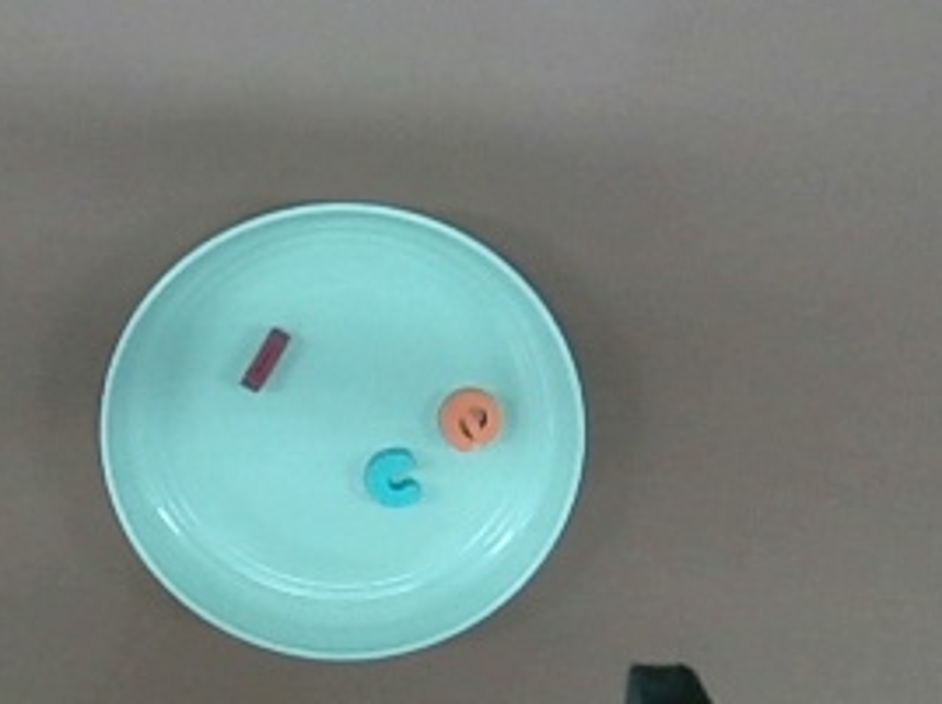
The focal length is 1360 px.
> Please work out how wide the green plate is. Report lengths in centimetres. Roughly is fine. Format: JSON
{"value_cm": 20}
